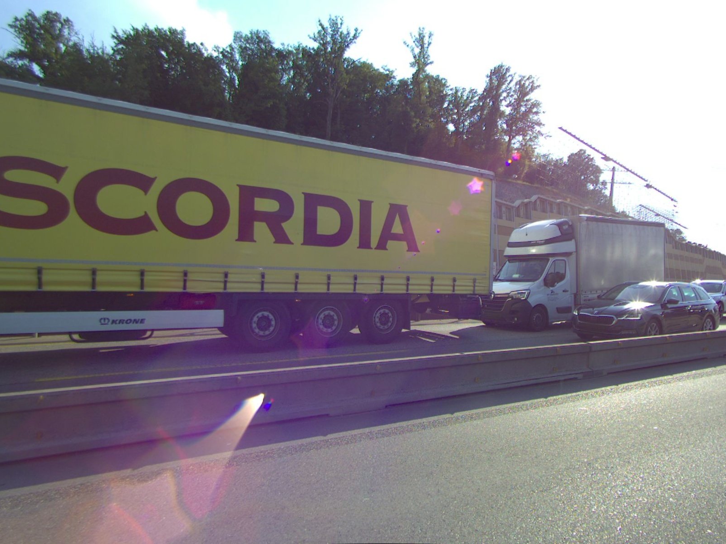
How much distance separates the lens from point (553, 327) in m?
12.3

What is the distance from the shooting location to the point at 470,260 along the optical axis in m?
10.7

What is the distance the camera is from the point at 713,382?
6101 millimetres

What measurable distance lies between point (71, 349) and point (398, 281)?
6.29 m

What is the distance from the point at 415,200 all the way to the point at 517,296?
4.33m

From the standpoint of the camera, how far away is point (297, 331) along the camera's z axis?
10.9 meters

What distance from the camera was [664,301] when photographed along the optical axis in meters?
10.3

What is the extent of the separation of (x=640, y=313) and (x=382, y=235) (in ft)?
19.7

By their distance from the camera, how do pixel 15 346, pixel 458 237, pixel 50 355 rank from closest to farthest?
pixel 50 355 → pixel 15 346 → pixel 458 237

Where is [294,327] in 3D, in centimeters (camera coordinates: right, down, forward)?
(-163, 127, 1082)

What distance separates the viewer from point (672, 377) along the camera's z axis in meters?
6.31

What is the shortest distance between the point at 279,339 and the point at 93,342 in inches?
145

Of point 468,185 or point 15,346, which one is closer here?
point 15,346

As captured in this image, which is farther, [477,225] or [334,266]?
[477,225]

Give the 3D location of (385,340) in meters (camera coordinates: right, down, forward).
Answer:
(0.49, 1.41, 9.50)

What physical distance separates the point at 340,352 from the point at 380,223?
2817 millimetres

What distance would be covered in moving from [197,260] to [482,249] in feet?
21.5

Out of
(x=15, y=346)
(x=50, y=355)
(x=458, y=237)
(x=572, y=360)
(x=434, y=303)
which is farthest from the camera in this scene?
(x=434, y=303)

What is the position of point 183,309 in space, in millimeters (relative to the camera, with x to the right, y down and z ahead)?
(-3892, 786, 9984)

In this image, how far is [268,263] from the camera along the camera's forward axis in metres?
8.38

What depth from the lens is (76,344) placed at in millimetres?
8690

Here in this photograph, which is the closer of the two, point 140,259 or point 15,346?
point 140,259

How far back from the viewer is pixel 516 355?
6073 mm
